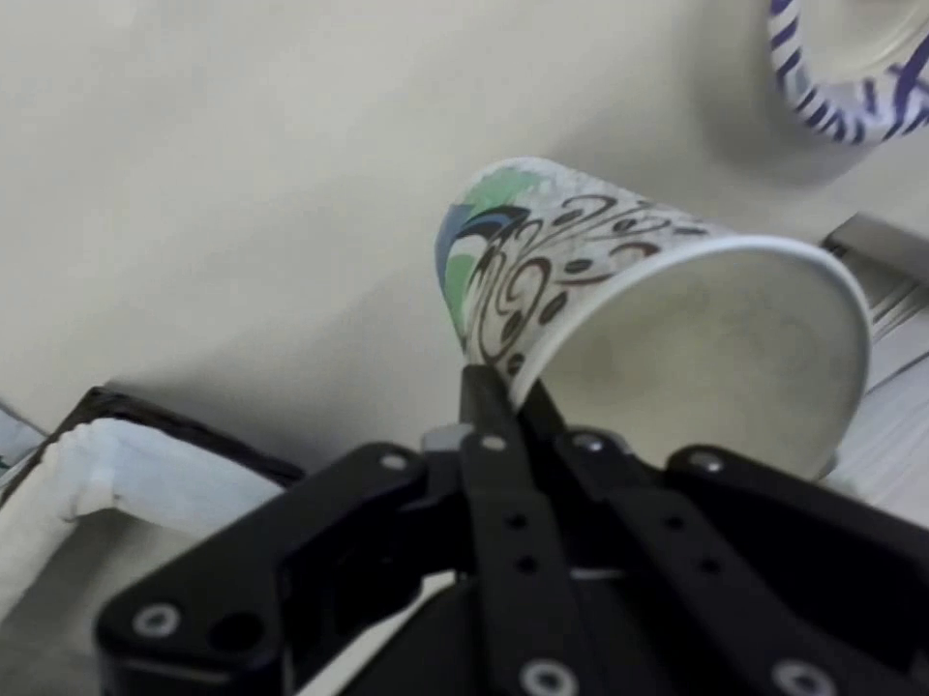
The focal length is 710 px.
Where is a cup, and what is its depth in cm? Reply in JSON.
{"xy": [686, 325], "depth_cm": 19.5}
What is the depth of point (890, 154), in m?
0.366
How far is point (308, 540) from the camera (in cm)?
9.9
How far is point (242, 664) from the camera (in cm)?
8.7
